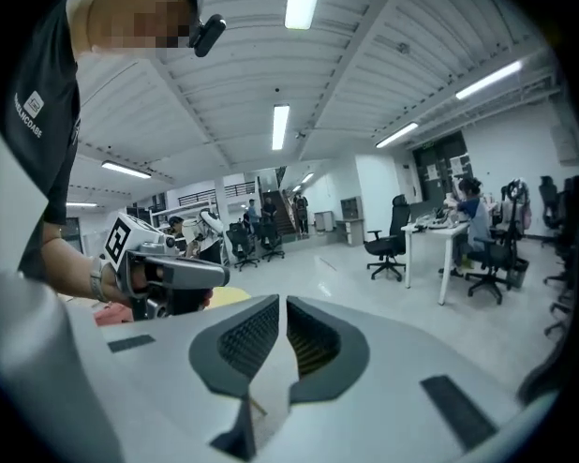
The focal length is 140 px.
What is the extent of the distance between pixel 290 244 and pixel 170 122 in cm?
381.1

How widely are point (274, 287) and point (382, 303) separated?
149.5cm

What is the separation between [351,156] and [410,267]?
307.4 centimetres

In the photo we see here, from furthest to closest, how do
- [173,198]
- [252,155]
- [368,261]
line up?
[173,198]
[252,155]
[368,261]

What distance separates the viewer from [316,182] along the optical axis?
4671 millimetres

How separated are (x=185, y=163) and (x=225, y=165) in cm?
99.3

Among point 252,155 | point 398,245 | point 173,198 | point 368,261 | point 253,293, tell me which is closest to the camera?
point 398,245

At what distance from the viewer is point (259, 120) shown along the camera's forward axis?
204.8cm

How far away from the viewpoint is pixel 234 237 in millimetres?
2994

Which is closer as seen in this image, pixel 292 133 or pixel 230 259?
pixel 292 133

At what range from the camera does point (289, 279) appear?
232.1 centimetres

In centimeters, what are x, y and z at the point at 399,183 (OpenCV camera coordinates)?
(316.2, -136.9, 339.2)

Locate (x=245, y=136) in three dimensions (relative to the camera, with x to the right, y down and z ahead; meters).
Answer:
(-0.813, -1.808, 2.320)

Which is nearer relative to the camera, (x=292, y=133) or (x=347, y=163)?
(x=292, y=133)

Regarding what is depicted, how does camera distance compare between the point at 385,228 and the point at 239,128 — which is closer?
the point at 239,128

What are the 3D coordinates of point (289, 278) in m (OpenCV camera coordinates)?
(-0.006, 0.807, 2.349)

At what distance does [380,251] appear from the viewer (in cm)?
169.2

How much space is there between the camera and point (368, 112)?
2065mm

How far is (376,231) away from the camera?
205.3 centimetres

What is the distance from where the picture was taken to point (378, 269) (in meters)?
1.78

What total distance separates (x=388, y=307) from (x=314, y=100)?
293.4cm

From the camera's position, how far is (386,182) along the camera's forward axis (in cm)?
332.9

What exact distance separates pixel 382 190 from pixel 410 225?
251.9 centimetres
